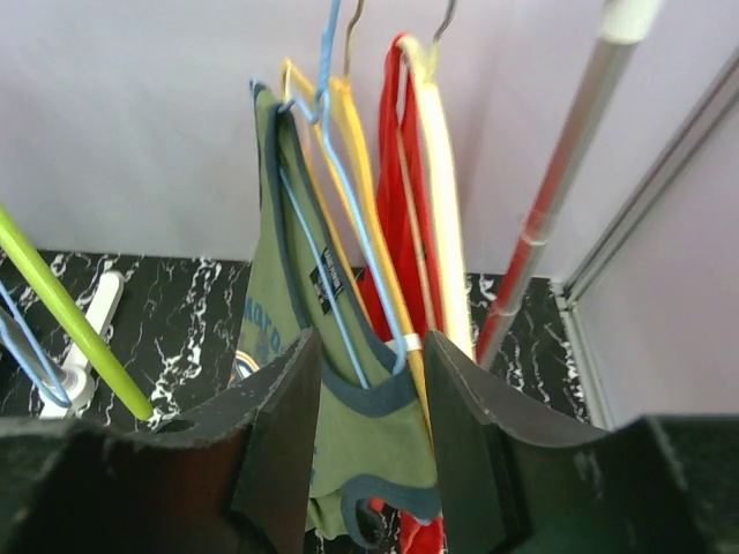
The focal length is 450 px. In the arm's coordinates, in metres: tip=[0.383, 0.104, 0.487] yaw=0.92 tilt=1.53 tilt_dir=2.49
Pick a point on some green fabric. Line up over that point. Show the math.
Green fabric: pixel (373, 449)
Where the gripper would land: (349, 527)
Error right in the picture ~ 0.011 m
Error up in the picture ~ 0.013 m
Picture right, in the arm's axes = (cos(yaw), sin(yaw)) = (cos(0.92), sin(0.92)) = (0.606, 0.796)
Picture up, in the arm's axes = (-sin(yaw), cos(yaw)) = (-0.796, 0.606)
Move = error right * picture right + error up * picture up = 0.011 * (0.606, 0.796) + 0.013 * (-0.796, 0.606) = (-0.004, 0.017) m
Target = tip + move = (0.383, 0.104) + (-0.004, 0.017) = (0.379, 0.121) m
Length of the move = sqrt((-0.004)**2 + 0.017**2) = 0.017 m
Already lined up (within 0.02 m)? 0.017 < 0.02, so yes
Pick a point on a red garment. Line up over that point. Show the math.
Red garment: pixel (427, 537)
Where the gripper would land: (349, 527)
Error right in the picture ~ 0.072 m
Error up in the picture ~ -0.008 m
Picture right, in the arm's axes = (cos(yaw), sin(yaw)) = (cos(0.92), sin(0.92)) = (0.606, 0.796)
Picture up, in the arm's axes = (-sin(yaw), cos(yaw)) = (-0.796, 0.606)
Move = error right * picture right + error up * picture up = 0.072 * (0.606, 0.796) + (-0.008) * (-0.796, 0.606) = (0.050, 0.052) m
Target = tip + move = (0.383, 0.104) + (0.050, 0.052) = (0.433, 0.156) m
Length of the move = sqrt(0.050**2 + 0.052**2) = 0.072 m
Already lined up (within 0.02 m)? 0.072 >= 0.02, so no
